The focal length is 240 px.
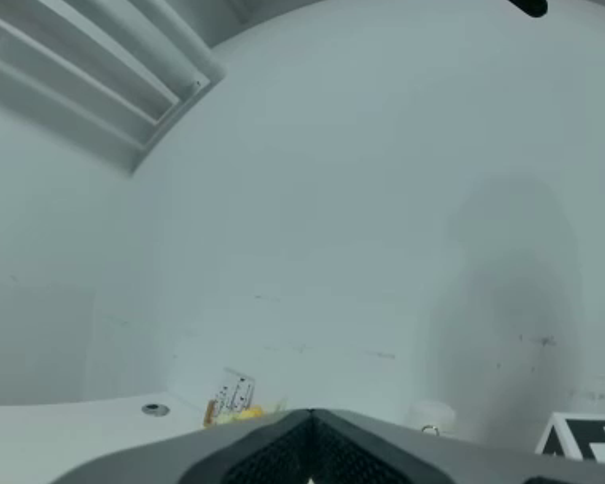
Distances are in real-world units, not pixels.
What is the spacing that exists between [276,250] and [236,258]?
0.112m

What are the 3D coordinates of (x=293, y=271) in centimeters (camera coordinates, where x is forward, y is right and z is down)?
(48.4, -1.8, 5.9)

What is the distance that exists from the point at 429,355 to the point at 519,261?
0.217m

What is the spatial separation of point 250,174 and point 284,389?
53.7 centimetres

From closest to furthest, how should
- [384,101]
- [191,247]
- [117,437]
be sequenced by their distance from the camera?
[117,437]
[384,101]
[191,247]

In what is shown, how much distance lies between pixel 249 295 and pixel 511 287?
0.500m

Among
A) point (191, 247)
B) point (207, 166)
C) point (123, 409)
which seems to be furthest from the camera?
point (207, 166)

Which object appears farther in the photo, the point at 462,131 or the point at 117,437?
the point at 462,131

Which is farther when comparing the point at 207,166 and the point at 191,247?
the point at 207,166

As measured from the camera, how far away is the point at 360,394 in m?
0.342

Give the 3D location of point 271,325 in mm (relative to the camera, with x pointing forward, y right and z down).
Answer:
(462, -64, 168)

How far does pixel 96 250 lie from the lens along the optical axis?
0.919 metres

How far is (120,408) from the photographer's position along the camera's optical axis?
36.6 cm

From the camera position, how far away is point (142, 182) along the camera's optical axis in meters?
0.997

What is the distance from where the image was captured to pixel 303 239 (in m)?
0.502

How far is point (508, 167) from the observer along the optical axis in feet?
1.217

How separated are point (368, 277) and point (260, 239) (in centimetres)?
26.5

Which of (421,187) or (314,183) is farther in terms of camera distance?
(314,183)

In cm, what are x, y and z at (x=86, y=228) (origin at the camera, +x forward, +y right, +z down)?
(88.8, -96.1, -10.5)

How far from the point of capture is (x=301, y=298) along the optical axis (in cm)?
45.5

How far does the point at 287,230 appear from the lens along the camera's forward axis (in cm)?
52.9

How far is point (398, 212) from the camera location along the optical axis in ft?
1.421

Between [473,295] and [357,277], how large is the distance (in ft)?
0.652
